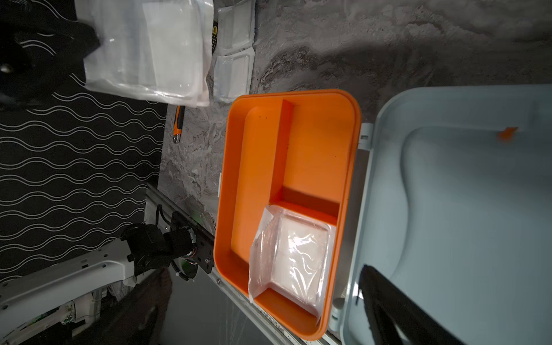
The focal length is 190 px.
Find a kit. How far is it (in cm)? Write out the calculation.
Pixel: (299, 254)
Edges: (281, 295), (307, 216)
Apparent span = sqrt((307 - 281)^2 + (295 - 216)^2) = 83 px
True span: about 9.4 cm
Depth = focal length * true span / apparent span = 190 * 9.4 / 83 = 21.5 cm
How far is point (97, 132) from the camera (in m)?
0.558
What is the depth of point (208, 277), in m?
0.481
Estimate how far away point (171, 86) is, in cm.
20.3
